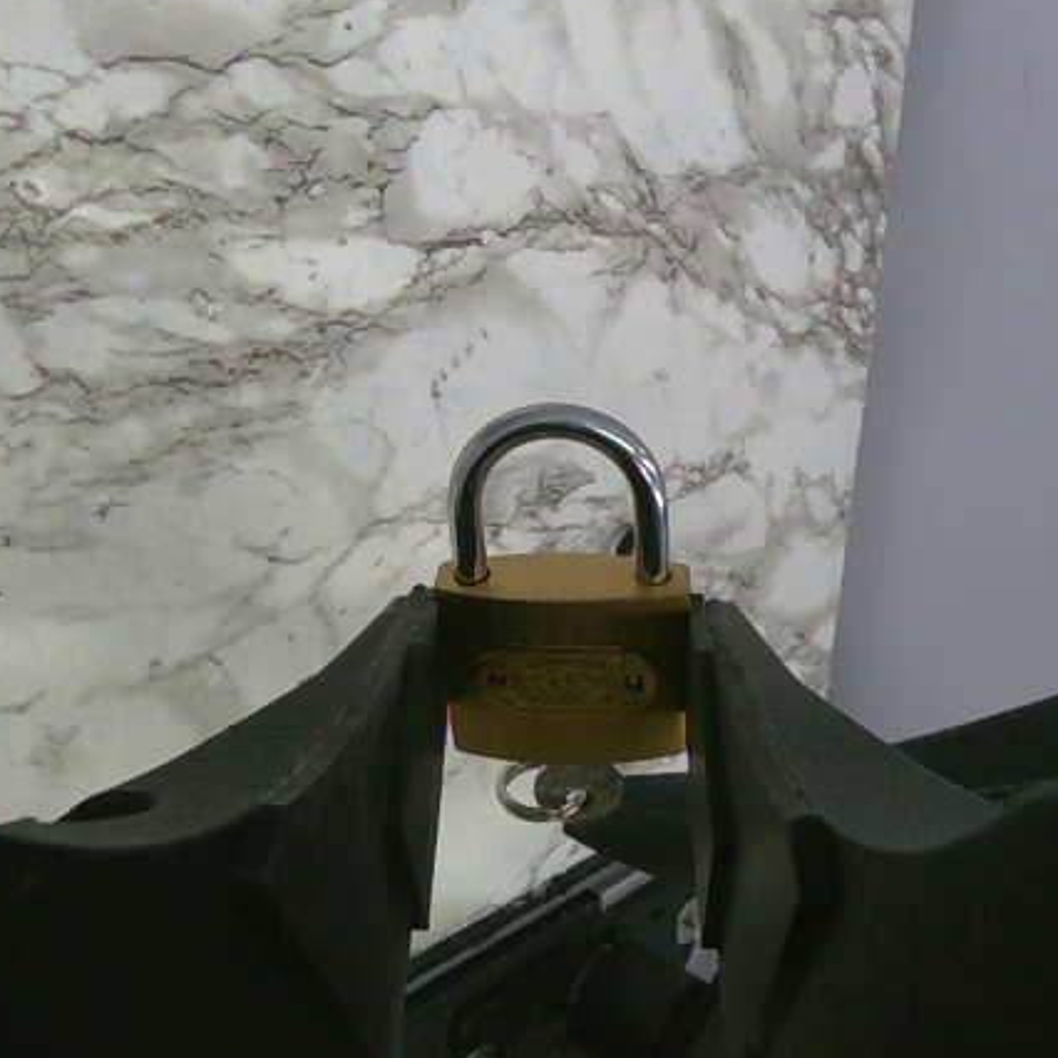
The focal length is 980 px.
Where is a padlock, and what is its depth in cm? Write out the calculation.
Position in the image: (565, 646)
Endpoints: (562, 406), (562, 763)
Span in the image = 763 - 406 = 357 px
Actual span ≈ 5.1 cm
Depth = focal length · actual span / span in the image = 980 · 5.1 / 357 = 14.0 cm
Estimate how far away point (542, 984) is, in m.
0.49
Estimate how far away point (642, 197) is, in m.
0.46
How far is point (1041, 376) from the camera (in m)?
0.65
